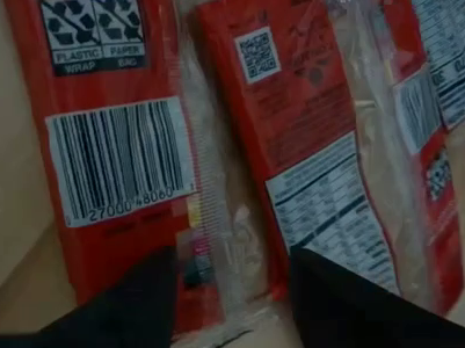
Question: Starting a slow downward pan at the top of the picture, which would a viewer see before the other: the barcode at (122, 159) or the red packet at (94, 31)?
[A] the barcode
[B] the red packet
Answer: B

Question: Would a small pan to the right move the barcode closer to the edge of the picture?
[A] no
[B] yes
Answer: B

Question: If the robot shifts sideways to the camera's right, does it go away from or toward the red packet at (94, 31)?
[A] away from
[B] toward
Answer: A

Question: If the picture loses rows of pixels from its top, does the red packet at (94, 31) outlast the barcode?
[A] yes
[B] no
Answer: B

